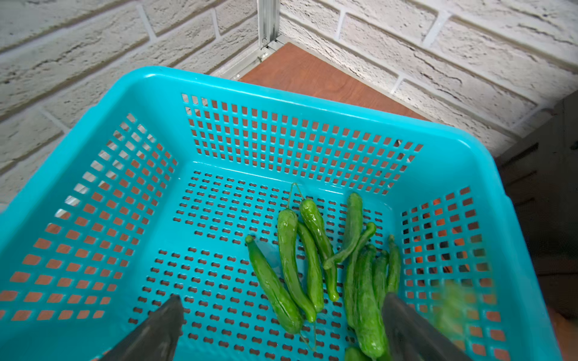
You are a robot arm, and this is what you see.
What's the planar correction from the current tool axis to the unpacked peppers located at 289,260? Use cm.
0.4 centimetres to the right, 7.5 centimetres down

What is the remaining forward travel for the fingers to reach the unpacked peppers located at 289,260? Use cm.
9.5 centimetres

